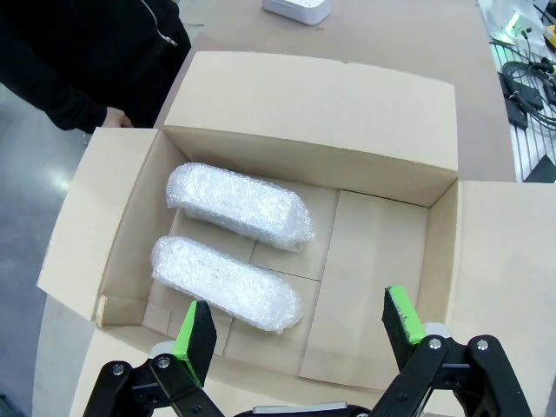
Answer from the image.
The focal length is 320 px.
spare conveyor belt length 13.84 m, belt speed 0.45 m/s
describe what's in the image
An open cardboard box holding two bubble-wrapped packages sits on a table, with black and green gripper fingers in front and a person in dark clothing standing at the upper left.

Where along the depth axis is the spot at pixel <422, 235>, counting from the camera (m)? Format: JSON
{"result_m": 0.378}

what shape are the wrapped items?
They're elongated, roughly rectangular blocks with rounded edges.

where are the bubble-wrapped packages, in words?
They're lying side by side inside the open cardboard box.

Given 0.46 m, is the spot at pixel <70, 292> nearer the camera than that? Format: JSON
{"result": true}

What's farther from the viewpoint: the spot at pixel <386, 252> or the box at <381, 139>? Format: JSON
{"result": "spot at pixel <386, 252>"}

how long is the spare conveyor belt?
13.84 m

